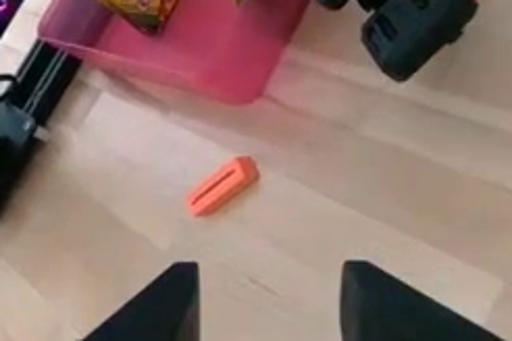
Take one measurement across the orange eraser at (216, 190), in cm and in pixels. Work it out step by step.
Actual size ~ 5.9 cm
Endpoints: (190, 211), (253, 163)
Apparent size = sqrt((253 - 190)**2 + (211 - 163)**2) = 79 px
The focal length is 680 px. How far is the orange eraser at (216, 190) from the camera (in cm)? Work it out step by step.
Depth = focal length * actual size / apparent size = 680 * 5.9 / 79 = 50.8 cm
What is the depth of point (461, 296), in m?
0.372
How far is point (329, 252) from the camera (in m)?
0.435
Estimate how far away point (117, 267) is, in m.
0.549
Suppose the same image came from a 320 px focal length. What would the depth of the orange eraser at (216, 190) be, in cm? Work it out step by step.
Depth = focal length * actual size / apparent size = 320 * 5.9 / 79 = 23.9 cm
